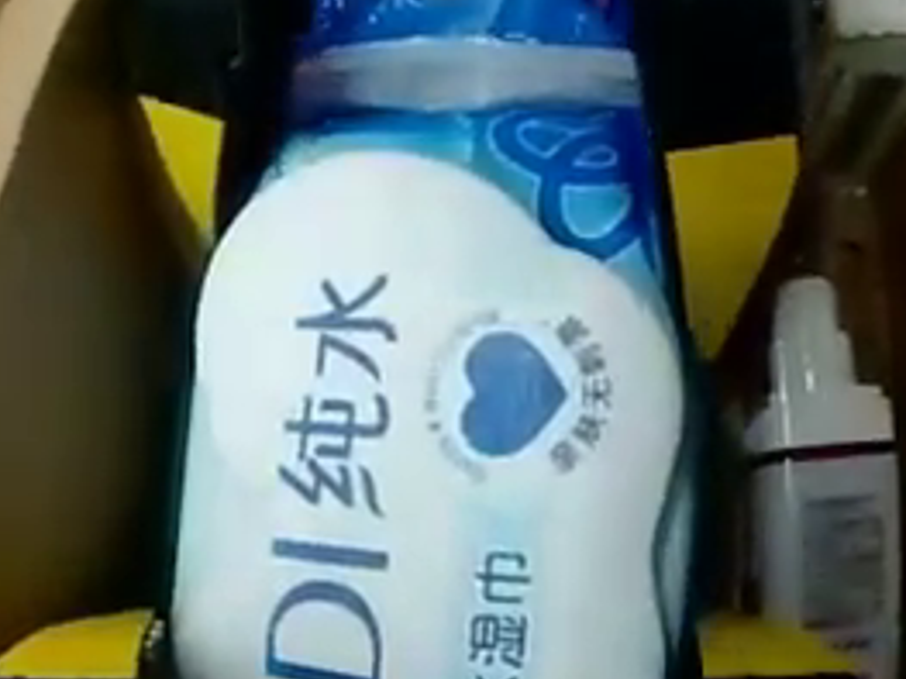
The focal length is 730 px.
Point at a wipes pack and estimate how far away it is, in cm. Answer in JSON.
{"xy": [428, 580], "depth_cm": 9.1}
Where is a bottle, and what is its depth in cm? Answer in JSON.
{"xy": [821, 442], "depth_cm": 11.3}
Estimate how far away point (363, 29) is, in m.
0.122
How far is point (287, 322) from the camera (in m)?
0.105
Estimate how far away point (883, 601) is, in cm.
10.1
